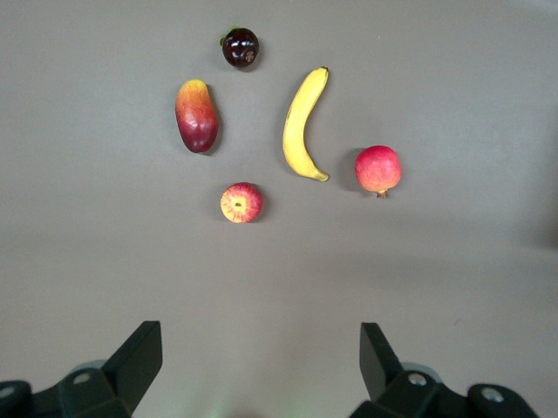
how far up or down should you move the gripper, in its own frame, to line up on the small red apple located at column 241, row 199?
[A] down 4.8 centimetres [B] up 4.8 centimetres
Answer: B
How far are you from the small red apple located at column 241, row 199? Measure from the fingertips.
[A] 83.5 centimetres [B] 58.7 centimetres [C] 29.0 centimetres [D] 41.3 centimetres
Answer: D
